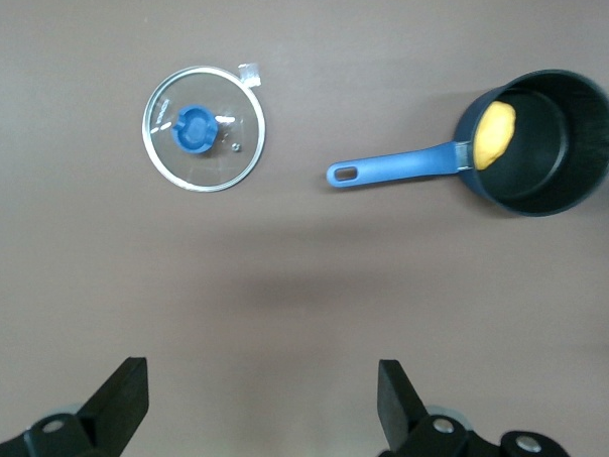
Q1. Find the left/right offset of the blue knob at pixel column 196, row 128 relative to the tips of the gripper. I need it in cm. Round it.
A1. left: 11 cm

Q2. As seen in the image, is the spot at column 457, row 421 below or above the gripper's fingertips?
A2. below

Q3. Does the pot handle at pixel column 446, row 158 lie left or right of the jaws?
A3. right

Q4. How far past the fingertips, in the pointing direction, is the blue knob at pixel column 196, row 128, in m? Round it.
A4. roughly 0.35 m

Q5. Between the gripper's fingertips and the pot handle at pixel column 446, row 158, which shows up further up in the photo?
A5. the pot handle at pixel column 446, row 158

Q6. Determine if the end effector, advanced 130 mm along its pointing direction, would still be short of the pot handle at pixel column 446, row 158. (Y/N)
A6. Y

